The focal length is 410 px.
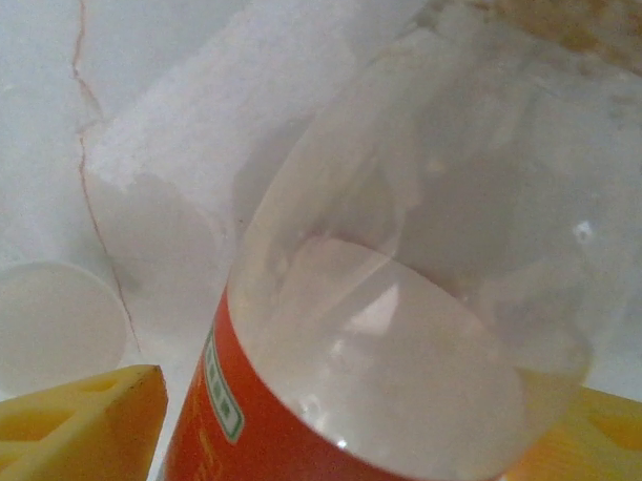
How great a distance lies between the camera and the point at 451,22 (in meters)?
0.079

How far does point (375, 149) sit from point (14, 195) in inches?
4.13

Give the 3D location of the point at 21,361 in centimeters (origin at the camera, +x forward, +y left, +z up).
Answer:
(14.0, 10.3, -4.2)

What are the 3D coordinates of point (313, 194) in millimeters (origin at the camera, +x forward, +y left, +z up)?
(97, 2, 11)

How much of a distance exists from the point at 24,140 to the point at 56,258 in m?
0.037

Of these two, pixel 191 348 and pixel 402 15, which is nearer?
pixel 402 15

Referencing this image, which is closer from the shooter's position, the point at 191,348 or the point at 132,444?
the point at 132,444

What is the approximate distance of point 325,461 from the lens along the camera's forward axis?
0.058 metres

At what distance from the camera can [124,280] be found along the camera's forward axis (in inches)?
4.89

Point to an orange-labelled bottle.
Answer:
(332, 385)

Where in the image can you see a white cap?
[49, 328]

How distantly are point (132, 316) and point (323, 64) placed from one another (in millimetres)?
97

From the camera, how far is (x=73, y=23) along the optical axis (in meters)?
0.092

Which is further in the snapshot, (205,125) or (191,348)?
(191,348)

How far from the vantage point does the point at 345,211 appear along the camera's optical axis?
0.317 ft

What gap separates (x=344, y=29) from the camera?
8.1 centimetres

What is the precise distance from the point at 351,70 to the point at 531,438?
0.256 ft

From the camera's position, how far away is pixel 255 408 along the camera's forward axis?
0.062 metres

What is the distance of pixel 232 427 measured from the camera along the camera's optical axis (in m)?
0.063
